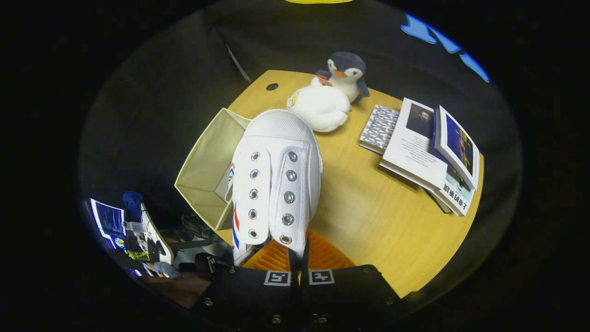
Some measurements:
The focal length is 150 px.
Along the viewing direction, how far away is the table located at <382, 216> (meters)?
Approximately 0.332 meters.

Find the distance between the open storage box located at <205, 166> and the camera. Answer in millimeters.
It's about 370 millimeters away.

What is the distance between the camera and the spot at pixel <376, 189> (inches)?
That's 14.2 inches.

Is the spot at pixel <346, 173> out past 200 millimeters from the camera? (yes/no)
Yes.

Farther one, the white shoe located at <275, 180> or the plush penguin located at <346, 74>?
It's the plush penguin.

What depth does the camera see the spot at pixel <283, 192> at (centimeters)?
10.7 centimeters from the camera.

